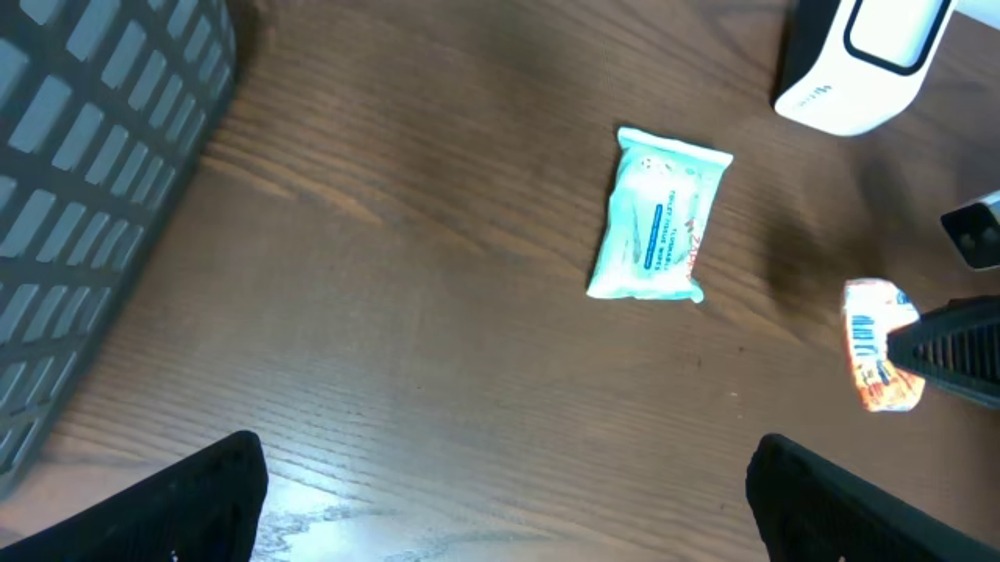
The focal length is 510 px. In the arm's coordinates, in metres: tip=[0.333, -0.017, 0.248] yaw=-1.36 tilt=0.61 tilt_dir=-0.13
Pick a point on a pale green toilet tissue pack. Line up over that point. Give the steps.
Pale green toilet tissue pack: pixel (672, 170)
Spot straight below the gripper: (413, 374)
Error right in the picture ≈ 0.178 m
Error up in the picture ≈ 0.146 m
Picture right, in the arm's axes = (cos(yaw), sin(yaw)) = (cos(-1.36), sin(-1.36)) = (0.209, -0.978)
Picture up, in the arm's axes = (-sin(yaw), cos(yaw)) = (0.978, 0.209)
Move = error right × picture right + error up × picture up = 0.178 × (0.209, -0.978) + 0.146 × (0.978, 0.209) = (0.180, -0.144) m
New position = tip + move = (0.333, -0.017) + (0.180, -0.144) = (0.513, -0.161) m
Length of the move = √(0.180² + (-0.144)²) = 0.231 m
Lined up before moving (within 0.02 m)? 0.231 ≥ 0.02, so no
